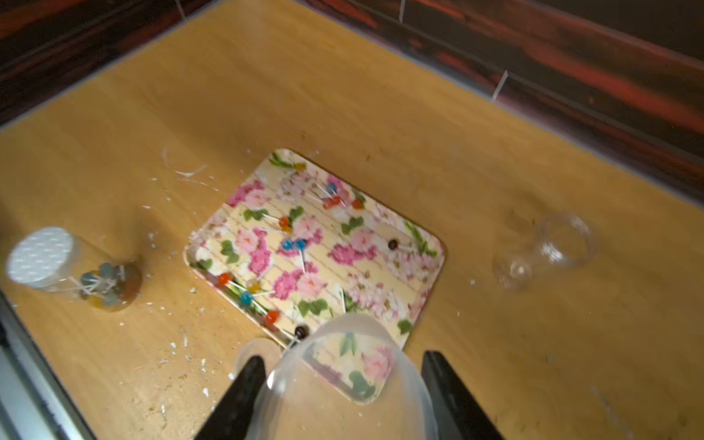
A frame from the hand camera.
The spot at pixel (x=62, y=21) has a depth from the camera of 516 millimetres.
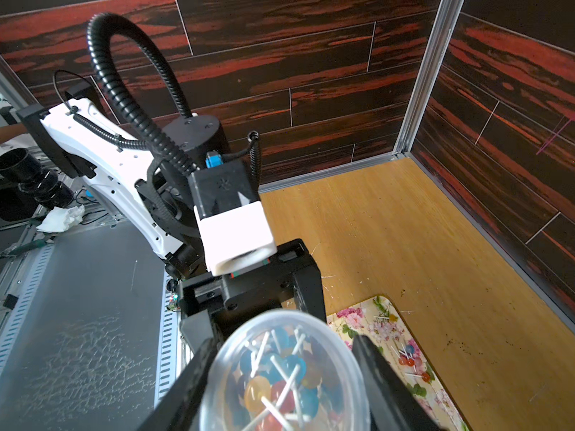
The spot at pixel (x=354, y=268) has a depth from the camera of 614 millimetres.
